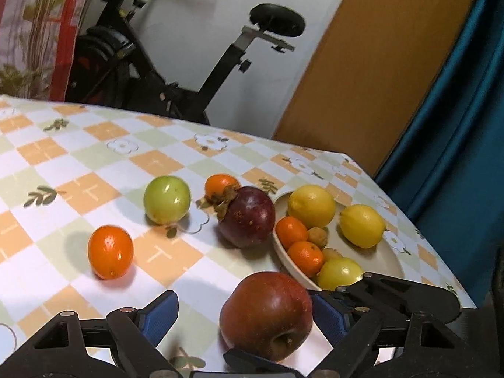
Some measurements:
**Question:** gripper aperture needed for the green fruit @ (167, 196)?
**Answer:** 44 mm.

**Question:** Need the closer of the exercise bike @ (109, 53) and the small orange @ (109, 243) to the camera.
**Answer:** The small orange.

**Question:** Give the depth of the green fruit @ (167, 196) relative to the camera.
**Answer:** 240 mm.

